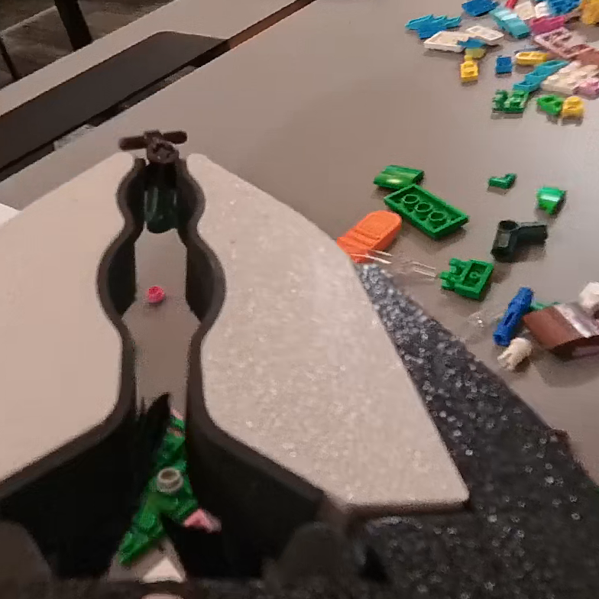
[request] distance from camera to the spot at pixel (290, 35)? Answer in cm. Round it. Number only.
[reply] 45
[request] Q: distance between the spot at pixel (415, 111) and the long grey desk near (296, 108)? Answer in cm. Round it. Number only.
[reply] 7
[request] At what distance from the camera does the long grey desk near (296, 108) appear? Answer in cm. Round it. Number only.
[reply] 36
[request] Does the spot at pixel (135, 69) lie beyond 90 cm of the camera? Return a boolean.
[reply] false
